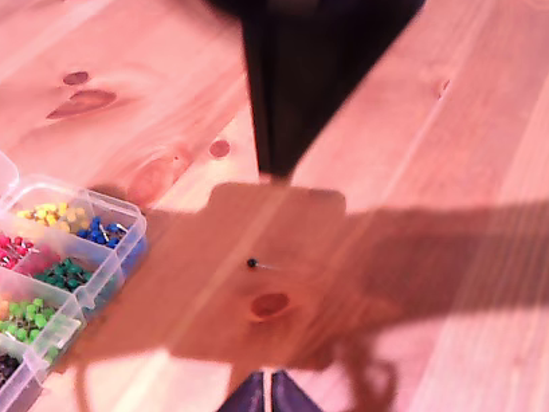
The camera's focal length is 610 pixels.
farther from camera (the spot at (316, 275) vs the spot at (512, 184)): The spot at (512, 184).
the spot at (381, 109) camera range: 0.334m.
Distance (the spot at (121, 130), the spot at (236, 215)): 0.090m.
more distant: the spot at (290, 95) or the spot at (236, 215): The spot at (236, 215).
Distance (the spot at (512, 184), the spot at (57, 47)): 0.277m.
measured depth of the spot at (121, 130): 0.324m.
